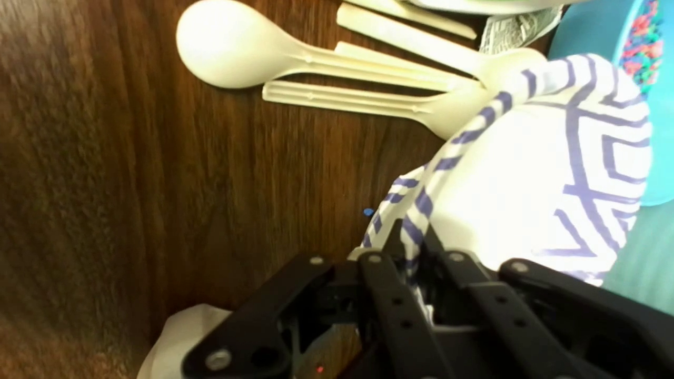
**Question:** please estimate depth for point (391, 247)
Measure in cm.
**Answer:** I'd estimate 13.8 centimetres.

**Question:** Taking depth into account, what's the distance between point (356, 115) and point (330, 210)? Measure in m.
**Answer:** Straight line: 0.058 metres.

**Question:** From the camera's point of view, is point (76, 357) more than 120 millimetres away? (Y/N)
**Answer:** Y.

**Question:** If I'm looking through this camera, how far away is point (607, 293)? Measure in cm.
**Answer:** Somewhere near 10.9 centimetres.

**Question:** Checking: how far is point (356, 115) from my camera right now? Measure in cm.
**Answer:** Close to 21.5 centimetres.

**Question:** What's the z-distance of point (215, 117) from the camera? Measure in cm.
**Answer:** About 18.3 centimetres.

